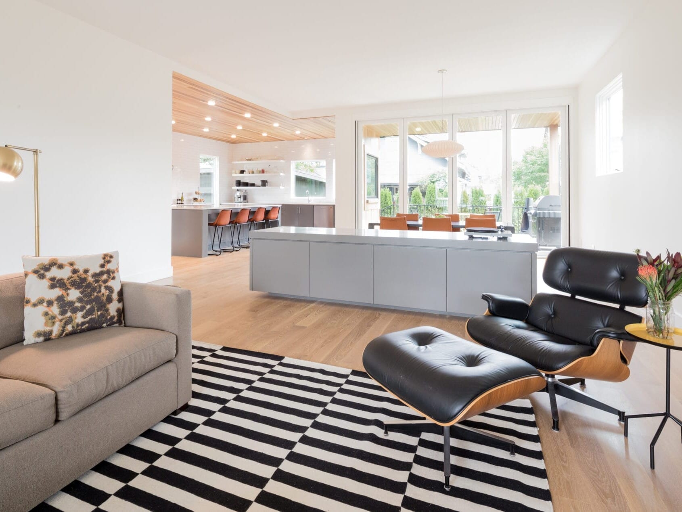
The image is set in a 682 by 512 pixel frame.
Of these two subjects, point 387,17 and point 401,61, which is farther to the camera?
point 401,61

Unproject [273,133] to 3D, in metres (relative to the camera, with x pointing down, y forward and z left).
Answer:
(-3.13, 10.70, 1.71)

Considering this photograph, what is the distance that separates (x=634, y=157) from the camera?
4.59 metres

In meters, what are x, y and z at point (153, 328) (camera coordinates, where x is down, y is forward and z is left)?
(0.36, 2.10, 0.94)

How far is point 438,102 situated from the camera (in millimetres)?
8008

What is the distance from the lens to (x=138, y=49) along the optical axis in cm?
519

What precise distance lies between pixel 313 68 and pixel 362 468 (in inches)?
225

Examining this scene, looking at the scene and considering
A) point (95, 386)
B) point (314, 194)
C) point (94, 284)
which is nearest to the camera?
point (95, 386)

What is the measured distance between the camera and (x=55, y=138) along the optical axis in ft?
14.0

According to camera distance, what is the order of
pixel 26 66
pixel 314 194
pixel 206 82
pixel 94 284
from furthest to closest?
pixel 314 194
pixel 206 82
pixel 26 66
pixel 94 284

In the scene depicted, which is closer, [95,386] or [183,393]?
[95,386]

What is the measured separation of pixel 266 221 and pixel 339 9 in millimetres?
7152

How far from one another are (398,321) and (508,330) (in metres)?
1.60

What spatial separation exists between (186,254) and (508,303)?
269 inches

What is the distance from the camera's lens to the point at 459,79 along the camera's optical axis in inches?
263

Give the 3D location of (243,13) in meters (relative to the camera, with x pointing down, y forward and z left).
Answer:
(-2.52, 4.37, 1.02)

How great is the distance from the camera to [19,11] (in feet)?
12.7

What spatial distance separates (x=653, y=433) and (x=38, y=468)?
251 cm

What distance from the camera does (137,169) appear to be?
5.29 m

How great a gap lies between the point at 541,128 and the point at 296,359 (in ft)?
22.5

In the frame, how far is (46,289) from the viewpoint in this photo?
189 cm

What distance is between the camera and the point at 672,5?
3.61 m

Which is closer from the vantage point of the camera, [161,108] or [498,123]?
[161,108]
